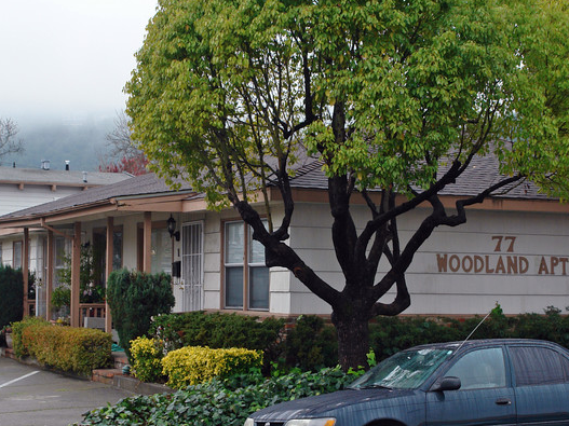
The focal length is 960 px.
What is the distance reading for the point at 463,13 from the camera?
1175 centimetres

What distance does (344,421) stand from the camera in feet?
29.9

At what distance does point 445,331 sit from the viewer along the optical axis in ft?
50.6

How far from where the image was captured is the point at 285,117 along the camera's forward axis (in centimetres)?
1386

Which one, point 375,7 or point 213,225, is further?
point 213,225

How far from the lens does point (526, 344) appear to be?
1013 cm

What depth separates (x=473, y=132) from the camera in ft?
42.0

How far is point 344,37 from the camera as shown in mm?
11778

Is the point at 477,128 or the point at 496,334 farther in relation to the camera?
the point at 496,334

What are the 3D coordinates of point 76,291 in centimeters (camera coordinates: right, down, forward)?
(-446, 170, 2074)

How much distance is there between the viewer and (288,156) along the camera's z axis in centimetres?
1332

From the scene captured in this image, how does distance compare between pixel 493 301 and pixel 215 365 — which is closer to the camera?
pixel 215 365

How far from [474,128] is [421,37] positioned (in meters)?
1.62

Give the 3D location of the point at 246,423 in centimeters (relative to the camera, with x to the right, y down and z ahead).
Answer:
(-39, 215, 975)

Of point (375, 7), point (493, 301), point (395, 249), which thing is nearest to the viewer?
point (375, 7)

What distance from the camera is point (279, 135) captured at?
13136 millimetres

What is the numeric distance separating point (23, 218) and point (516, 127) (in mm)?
14692

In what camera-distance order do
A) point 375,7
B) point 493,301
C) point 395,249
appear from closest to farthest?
point 375,7
point 395,249
point 493,301

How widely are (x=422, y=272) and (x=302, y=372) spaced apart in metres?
3.37

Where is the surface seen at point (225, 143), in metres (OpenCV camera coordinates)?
(-0.79, -0.92, 12.97)

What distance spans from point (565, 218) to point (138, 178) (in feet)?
41.7

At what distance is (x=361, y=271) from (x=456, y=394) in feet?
12.9

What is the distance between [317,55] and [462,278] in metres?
6.05
